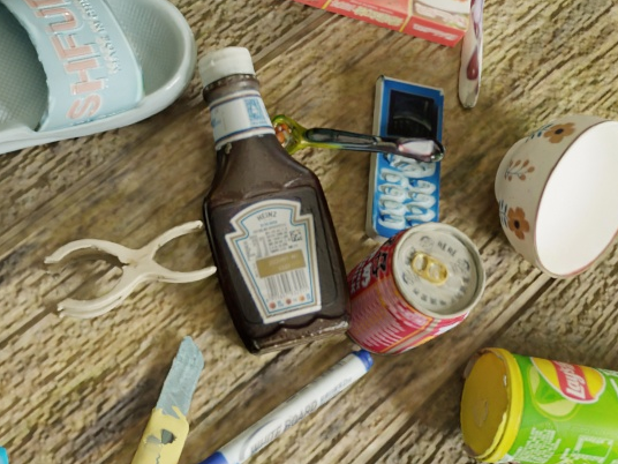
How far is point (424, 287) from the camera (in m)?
0.634
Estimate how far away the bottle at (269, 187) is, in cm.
67.8
